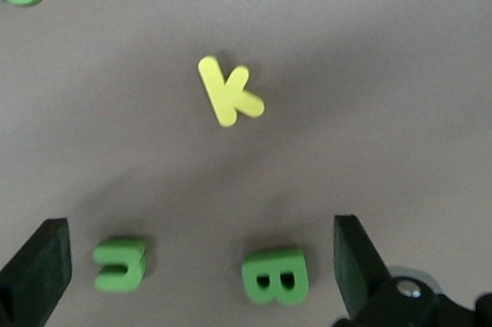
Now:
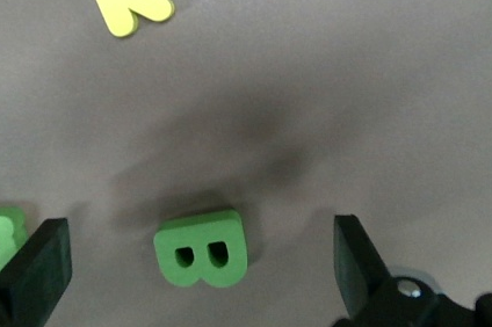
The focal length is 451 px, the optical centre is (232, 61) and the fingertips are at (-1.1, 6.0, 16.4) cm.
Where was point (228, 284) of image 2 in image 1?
[294, 302]
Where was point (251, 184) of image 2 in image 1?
[311, 228]
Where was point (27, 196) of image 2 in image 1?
[148, 233]
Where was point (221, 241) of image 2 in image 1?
[290, 271]
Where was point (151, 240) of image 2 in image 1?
[240, 270]
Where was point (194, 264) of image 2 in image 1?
[270, 287]
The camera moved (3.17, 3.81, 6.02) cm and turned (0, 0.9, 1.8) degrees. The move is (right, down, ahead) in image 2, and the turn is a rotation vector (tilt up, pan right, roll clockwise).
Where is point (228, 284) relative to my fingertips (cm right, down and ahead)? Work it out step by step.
Same point in image 1: (294, 302)
Lens distortion: small
Corrected for the turn = (294, 302) rotated by (0, -0.9, -1.8) degrees = (294, 300)
Parallax in x = 294 - 228 = 66 px
Pixels from centre = 294 - 232 = 62 px
Depth = (focal length × move right - pixels from centre × move ahead) / parallax = (451 × 3.17 - 62 × 6.02) / 66 = (1429.67 - 373.24) / 66 = 1056.43 / 66 = 16.0 cm
Right of the camera = (x - centre x) × depth / focal length = (228 - 232) × 16.0 / 451 = -0.1 cm
Down from the camera = (y - centre y) × depth / focal length = (284 - 61) × 16.0 / 451 = 7.9 cm
Offset = (right, down, depth) - fingertips = (-0.1, 7.9, 16.0) - (-1.1, 6.0, 16.4) = (1.0, 1.9, -0.4) cm
Would the fingertips close on that exact spot? no
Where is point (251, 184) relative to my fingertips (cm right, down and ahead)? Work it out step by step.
Same point in image 1: (311, 228)
Lens distortion: small
Corrected for the turn = (311, 228) rotated by (0, -0.9, -1.8) degrees = (309, 225)
Parallax in x = 309 - 251 = 58 px
Pixels from centre = 309 - 232 = 77 px
Depth = (focal length × move right - pixels from centre × move ahead) / parallax = (451 × 3.17 - 77 × 6.02) / 58 = (1429.67 - 463.54) / 58 = 966.13 / 58 = 16.7 cm
Right of the camera = (x - centre x) × depth / focal length = (251 - 232) × 16.7 / 451 = 0.7 cm
Down from the camera = (y - centre y) × depth / focal length = (184 - 61) × 16.7 / 451 = 4.6 cm
Offset = (right, down, depth) - fingertips = (0.7, 4.6, 16.7) - (-1.1, 6.0, 16.4) = (1.8, -1.4, 0.3) cm
Would the fingertips close on that exact spot? maybe
